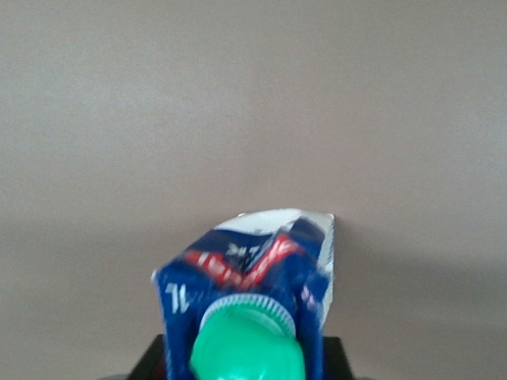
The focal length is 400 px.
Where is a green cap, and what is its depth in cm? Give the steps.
Position in the image: (248, 357)
Edges: (191, 367), (295, 340)
Apparent size = √((295 - 191)² + (367 - 340)²) = 107 px
True size ≈ 3.5 cm
Depth = focal length × true size / apparent size = 400 × 3.5 / 107 = 13.1 cm
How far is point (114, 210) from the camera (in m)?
0.320
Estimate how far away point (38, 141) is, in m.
0.321
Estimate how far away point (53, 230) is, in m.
0.327
